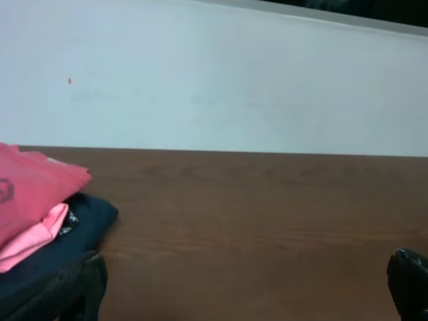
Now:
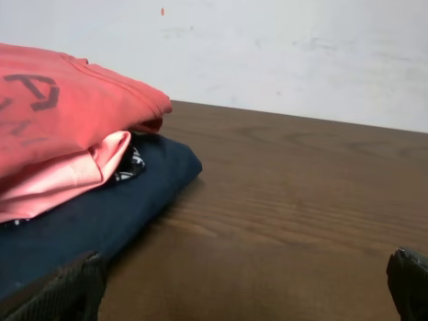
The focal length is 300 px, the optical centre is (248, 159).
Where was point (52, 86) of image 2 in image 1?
[9, 184]
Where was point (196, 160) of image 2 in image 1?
[113, 209]
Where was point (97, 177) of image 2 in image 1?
[49, 236]
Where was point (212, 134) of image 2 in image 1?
[124, 177]
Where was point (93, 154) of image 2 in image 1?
[42, 221]
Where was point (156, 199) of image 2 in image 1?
[89, 241]
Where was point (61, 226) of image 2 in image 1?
[30, 272]
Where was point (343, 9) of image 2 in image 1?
[214, 76]
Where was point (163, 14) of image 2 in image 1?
[70, 82]
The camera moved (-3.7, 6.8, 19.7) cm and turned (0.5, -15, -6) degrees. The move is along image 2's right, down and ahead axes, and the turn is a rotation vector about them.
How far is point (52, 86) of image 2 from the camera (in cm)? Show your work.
In image 1: (9, 184)
Lens distortion: small
Corrected for the turn = (9, 184) rotated by (-0.5, 15, 6) degrees = (116, 165)
Parallax in y = 165 - 86 = 79 px
Pixels from centre = 165 - 159 = 6 px
Depth = (focal length * move down - pixels from centre * move ahead) / parallax = (300 * 6.8 - 6 * 19.7) / 79 = (2040 - 118.2) / 79 = 1921.8 / 79 = 24.3 cm
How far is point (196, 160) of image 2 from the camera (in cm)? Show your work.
In image 1: (113, 209)
Lens distortion: small
Corrected for the turn = (113, 209) rotated by (-0.5, 15, 6) degrees = (195, 198)
Parallax in y = 198 - 160 = 38 px
Pixels from centre = 198 - 159 = 39 px
Depth = (focal length * move down - pixels from centre * move ahead) / parallax = (300 * 6.8 - 39 * 19.7) / 38 = (2040 - 768.3) / 38 = 1271.7 / 38 = 33.5 cm
